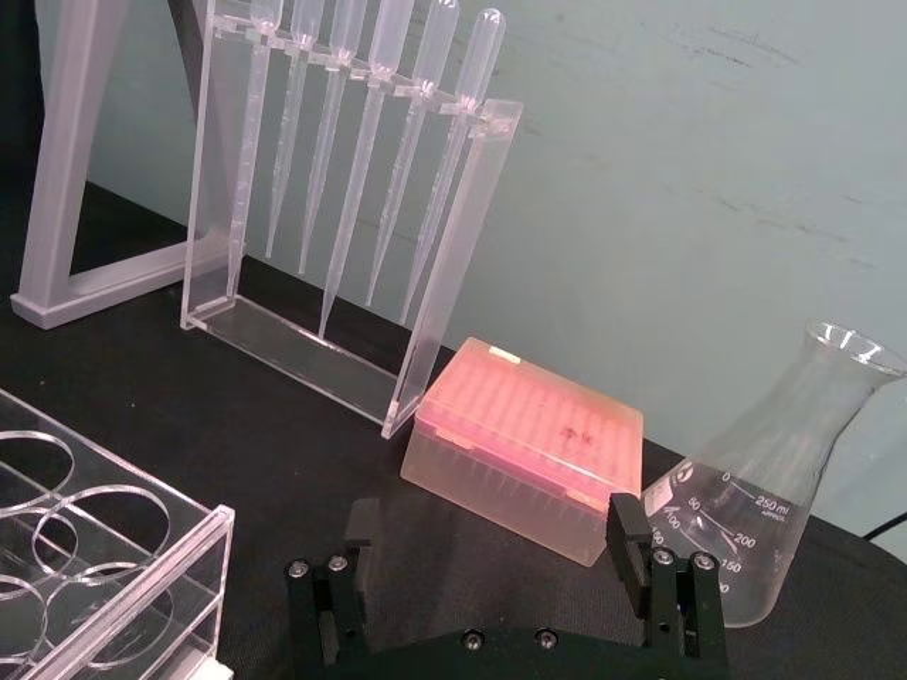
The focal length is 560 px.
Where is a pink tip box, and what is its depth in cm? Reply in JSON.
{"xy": [515, 442], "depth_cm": 26.3}
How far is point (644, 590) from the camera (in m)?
0.139
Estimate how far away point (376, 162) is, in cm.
70.4
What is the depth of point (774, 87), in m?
0.505
